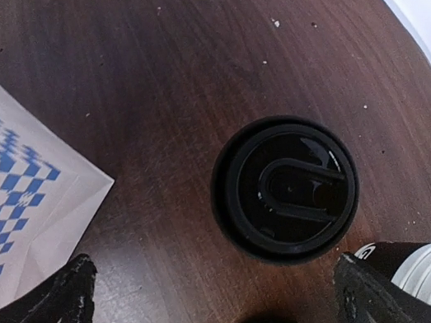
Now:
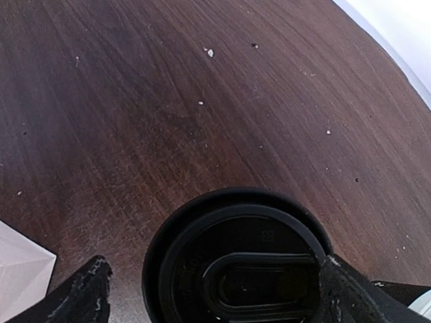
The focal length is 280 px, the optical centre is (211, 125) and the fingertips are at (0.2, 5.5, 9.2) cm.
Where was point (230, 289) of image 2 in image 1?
[279, 186]
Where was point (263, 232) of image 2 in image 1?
[311, 149]
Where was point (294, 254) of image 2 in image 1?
[331, 169]
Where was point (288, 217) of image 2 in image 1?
[331, 142]
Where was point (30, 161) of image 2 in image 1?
[103, 88]
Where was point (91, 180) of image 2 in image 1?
[160, 110]
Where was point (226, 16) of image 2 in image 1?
out of view
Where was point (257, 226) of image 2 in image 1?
[307, 143]
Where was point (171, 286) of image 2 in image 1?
[237, 181]
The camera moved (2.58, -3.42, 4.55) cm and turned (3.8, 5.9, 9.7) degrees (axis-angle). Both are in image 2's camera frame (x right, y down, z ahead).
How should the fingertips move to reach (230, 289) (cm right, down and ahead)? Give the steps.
In image 1: (279, 186)
Lens distortion: too large to triangulate
Depth ≈ 10.4 cm
Right of the camera ≈ 0.8 cm
Down from the camera ≈ 6.9 cm
Offset = (right, down, depth) − fingertips = (0.8, 6.9, 10.4) − (0.2, 5.5, 9.2) = (0.6, 1.4, 1.2) cm
If I closed now, would that point be between the fingertips? no
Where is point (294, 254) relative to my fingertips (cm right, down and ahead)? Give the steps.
In image 1: (331, 169)
Lens distortion: too large to triangulate
Depth ≈ 10.8 cm
Right of the camera ≈ 3.6 cm
Down from the camera ≈ 5.5 cm
Offset = (right, down, depth) − fingertips = (3.6, 5.5, 10.8) − (0.2, 5.5, 9.2) = (3.4, 0.0, 1.6) cm
If I closed now, would that point be between the fingertips? maybe
